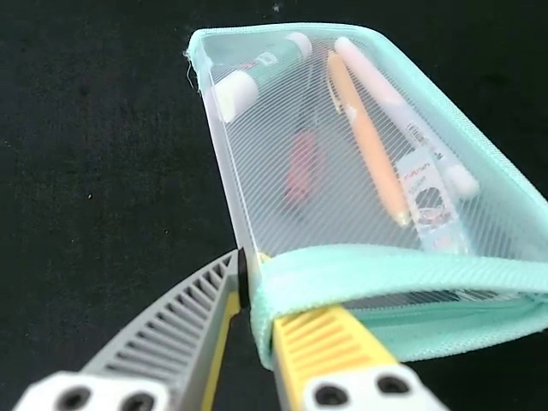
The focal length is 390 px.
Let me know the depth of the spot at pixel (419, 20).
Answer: 0.288 meters
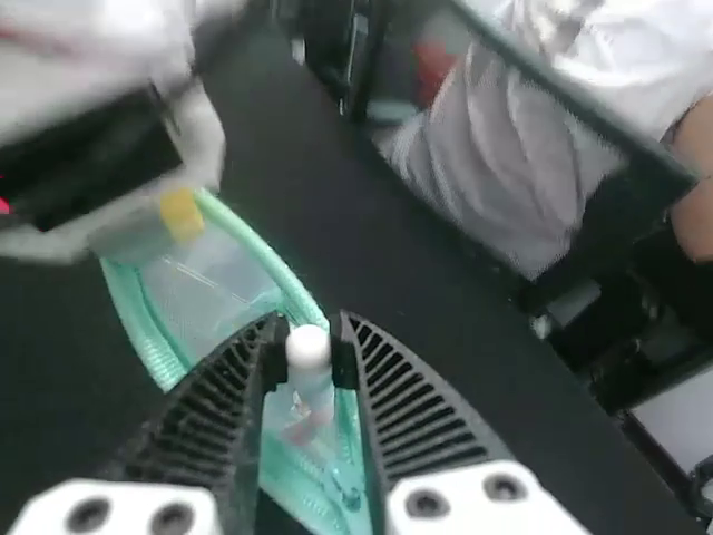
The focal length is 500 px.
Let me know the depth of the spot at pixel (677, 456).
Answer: 1.399 meters
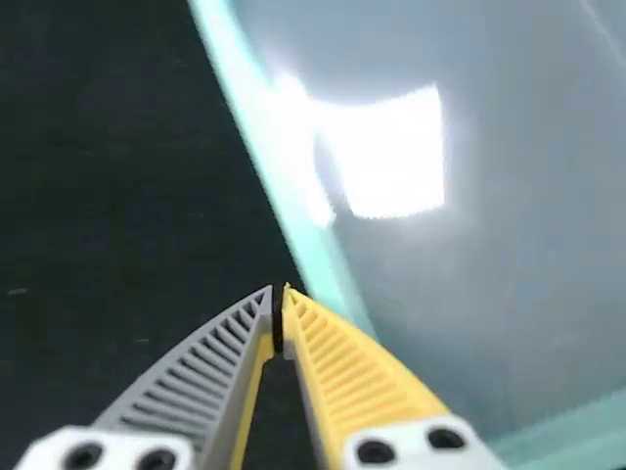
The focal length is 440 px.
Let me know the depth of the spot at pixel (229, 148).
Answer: 0.191 meters
